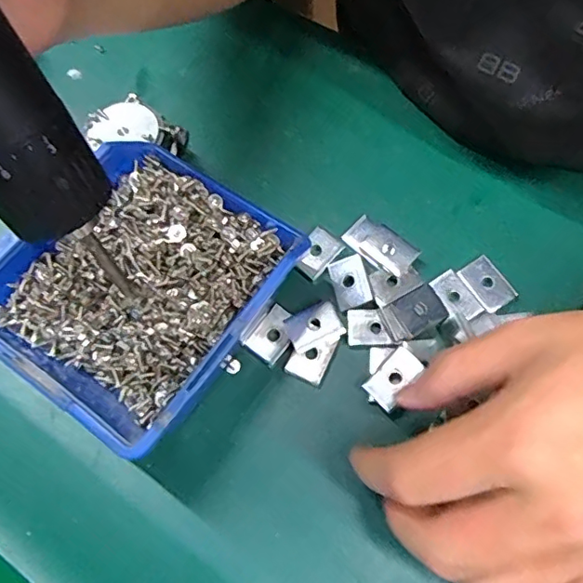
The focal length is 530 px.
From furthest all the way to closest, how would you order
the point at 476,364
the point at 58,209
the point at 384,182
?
the point at 384,182 → the point at 476,364 → the point at 58,209

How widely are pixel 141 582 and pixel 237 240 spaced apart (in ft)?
0.526

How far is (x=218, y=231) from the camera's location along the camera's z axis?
261 millimetres

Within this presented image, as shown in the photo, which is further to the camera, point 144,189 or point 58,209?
point 144,189

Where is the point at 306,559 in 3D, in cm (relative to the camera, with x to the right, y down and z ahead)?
(0.7, 12.1, 24.7)

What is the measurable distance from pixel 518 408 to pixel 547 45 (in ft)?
0.510

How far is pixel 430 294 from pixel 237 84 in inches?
7.43

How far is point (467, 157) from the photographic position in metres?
0.316

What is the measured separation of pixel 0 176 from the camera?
147 millimetres

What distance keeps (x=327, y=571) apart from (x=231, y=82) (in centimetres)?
28.7

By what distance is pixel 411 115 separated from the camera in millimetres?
330

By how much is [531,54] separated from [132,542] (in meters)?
0.284

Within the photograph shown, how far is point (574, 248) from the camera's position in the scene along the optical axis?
0.947 feet

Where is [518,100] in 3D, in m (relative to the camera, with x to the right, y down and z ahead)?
(0.108, -0.090, 0.246)

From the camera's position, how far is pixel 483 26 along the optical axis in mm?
231

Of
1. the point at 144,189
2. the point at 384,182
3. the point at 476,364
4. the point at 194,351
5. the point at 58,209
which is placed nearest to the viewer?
the point at 58,209

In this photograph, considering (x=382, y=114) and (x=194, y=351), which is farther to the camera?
(x=382, y=114)

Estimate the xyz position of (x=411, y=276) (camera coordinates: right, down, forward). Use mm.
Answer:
(64, -8, 283)

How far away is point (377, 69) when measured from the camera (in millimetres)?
341

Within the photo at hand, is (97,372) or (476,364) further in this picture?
(97,372)

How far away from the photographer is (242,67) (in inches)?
13.80

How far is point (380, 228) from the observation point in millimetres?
290

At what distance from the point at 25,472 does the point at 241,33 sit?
29.1 centimetres
